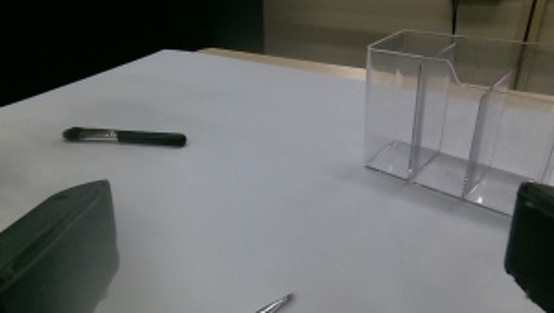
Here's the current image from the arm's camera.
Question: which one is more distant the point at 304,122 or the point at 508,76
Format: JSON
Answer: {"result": "point at 304,122"}

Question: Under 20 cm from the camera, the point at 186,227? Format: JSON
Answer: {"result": false}

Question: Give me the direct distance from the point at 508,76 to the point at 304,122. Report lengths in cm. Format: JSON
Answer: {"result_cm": 19.7}

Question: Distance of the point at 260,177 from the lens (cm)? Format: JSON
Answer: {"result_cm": 33.4}

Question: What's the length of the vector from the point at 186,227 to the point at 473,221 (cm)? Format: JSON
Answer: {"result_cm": 19.8}

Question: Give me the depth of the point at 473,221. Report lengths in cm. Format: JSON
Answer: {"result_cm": 26.8}

